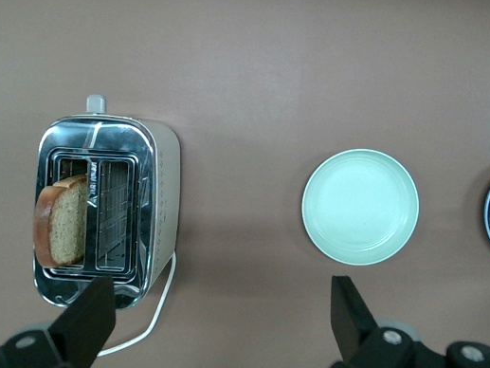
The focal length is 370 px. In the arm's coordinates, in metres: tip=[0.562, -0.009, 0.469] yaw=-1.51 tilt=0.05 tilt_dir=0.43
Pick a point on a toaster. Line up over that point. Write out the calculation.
Toaster: at (127, 155)
Spot straight below the gripper: (247, 167)
Gap right in the picture ≈ -0.145 m
Gap up in the picture ≈ 0.039 m
Picture right, in the arm's axes = (cos(yaw), sin(yaw)) = (cos(-1.51), sin(-1.51)) = (0.061, -0.998)
Picture up, in the arm's axes = (-sin(yaw), cos(yaw)) = (0.998, 0.061)
Move = gap right × picture right + gap up × picture up = -0.145 × (0.061, -0.998) + 0.039 × (0.998, 0.061) = (0.030, 0.147) m
Goal = tip + move = (0.562, -0.009) + (0.030, 0.147) = (0.592, 0.138) m
Distance to move = √(0.030² + 0.147²) = 0.150 m
Lined up before moving (within 0.02 m)? 0.150 ≥ 0.02, so no
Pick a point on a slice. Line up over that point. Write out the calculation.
Slice: at (60, 216)
Spot straight below the gripper: (247, 167)
Gap right in the picture ≈ -0.218 m
Gap up in the picture ≈ -0.031 m
Picture right, in the arm's axes = (cos(yaw), sin(yaw)) = (cos(-1.51), sin(-1.51)) = (0.061, -0.998)
Picture up, in the arm's axes = (-sin(yaw), cos(yaw)) = (0.998, 0.061)
Move = gap right × picture right + gap up × picture up = -0.218 × (0.061, -0.998) + (-0.031) × (0.998, 0.061) = (-0.044, 0.216) m
Goal = tip + move = (0.562, -0.009) + (-0.044, 0.216) = (0.518, 0.207) m
Distance to move = √((-0.044)² + 0.216²) = 0.220 m
Lined up before moving (within 0.02 m)? 0.220 ≥ 0.02, so no
